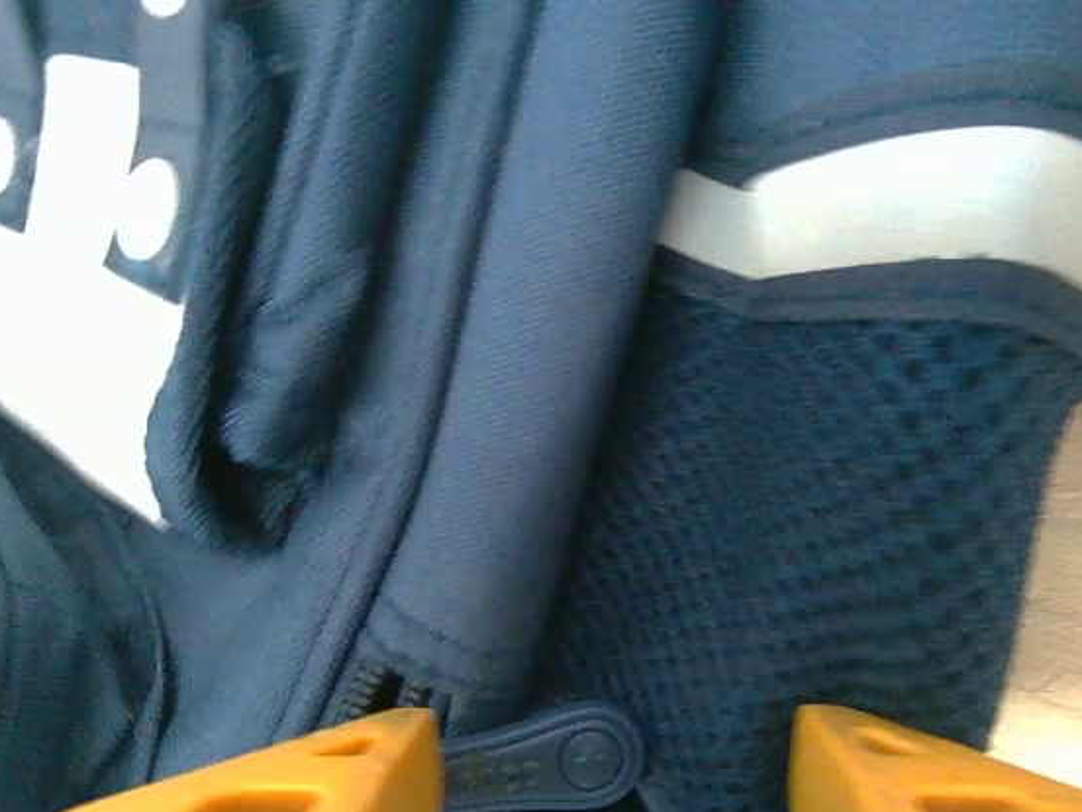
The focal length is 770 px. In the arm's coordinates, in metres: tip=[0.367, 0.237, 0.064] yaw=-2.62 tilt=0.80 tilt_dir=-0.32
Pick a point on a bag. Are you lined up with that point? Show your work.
Bag: at (641, 348)
Going straight down, the gripper lands at: (622, 743)
Offset right in the picture ~ 0.001 m
Offset up in the picture ~ 0.049 m
Picture right, in the arm's axes = (cos(yaw), sin(yaw)) = (cos(-2.62), sin(-2.62)) = (-0.867, -0.498)
Picture up, in the arm's axes = (-sin(yaw), cos(yaw)) = (0.498, -0.867)
Move = offset right * picture right + offset up * picture up = 0.001 * (-0.867, -0.498) + 0.049 * (0.498, -0.867) = (0.024, -0.043) m
Goal = tip + move = (0.367, 0.237) + (0.024, -0.043) = (0.391, 0.194) m
Length of the move = sqrt(0.024**2 + (-0.043)**2) = 0.049 m
Lined up (within 0.02 m)? 0.049 >= 0.02, so no
